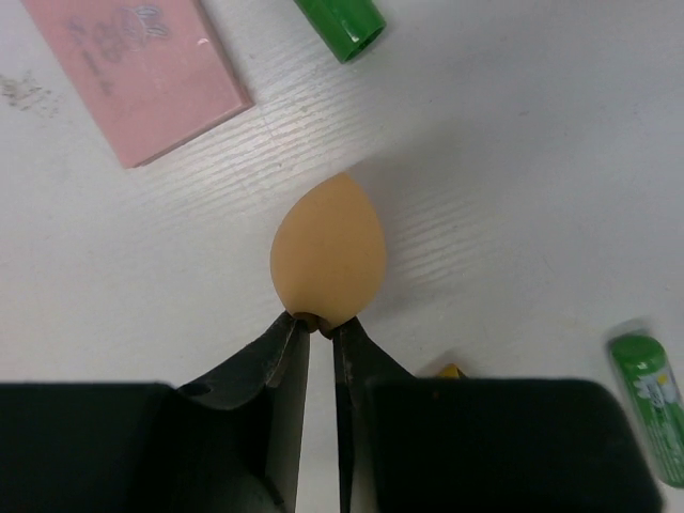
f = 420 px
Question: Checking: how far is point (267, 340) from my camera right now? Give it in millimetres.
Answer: 105 mm

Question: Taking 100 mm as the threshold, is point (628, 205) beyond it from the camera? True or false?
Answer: True

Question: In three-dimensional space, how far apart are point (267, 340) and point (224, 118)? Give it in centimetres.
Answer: 8.5 cm

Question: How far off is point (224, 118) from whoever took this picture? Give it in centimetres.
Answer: 14.6 cm

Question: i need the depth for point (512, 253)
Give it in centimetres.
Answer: 15.9 cm

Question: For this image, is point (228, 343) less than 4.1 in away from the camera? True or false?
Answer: False

